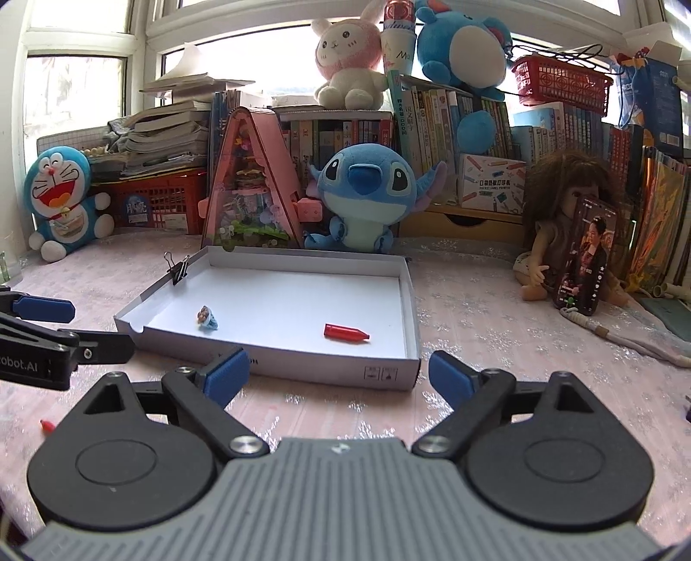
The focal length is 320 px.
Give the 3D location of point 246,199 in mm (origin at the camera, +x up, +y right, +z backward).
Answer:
(122, -153, -498)

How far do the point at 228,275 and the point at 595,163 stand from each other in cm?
58.7

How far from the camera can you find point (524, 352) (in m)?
0.302

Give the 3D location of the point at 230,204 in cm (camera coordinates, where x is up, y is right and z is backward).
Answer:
(11.7, -18.3, -50.4)

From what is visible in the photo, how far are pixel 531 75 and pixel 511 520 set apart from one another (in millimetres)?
688

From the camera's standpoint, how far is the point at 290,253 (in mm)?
467

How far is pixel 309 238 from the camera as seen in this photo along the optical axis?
47.6cm

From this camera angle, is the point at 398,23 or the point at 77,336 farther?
the point at 398,23

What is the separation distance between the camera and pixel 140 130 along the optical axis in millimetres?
531

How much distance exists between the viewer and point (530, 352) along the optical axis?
0.986ft

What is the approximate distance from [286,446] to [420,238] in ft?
1.717

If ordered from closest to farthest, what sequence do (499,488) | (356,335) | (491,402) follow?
1. (499,488)
2. (491,402)
3. (356,335)

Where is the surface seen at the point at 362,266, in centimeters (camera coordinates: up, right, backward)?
(1.2, 3.1, -45.9)

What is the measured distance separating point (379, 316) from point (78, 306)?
41.8cm

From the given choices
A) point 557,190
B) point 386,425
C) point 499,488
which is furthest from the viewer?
point 557,190

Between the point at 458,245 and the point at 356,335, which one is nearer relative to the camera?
the point at 356,335

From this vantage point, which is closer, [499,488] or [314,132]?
[499,488]

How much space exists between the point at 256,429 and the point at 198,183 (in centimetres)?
52.2

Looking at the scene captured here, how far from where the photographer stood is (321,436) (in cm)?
21.6

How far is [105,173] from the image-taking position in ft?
1.862

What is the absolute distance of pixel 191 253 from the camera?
0.524 m

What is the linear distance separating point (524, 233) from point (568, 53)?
42.3 cm

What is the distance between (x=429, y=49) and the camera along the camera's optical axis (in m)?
0.480
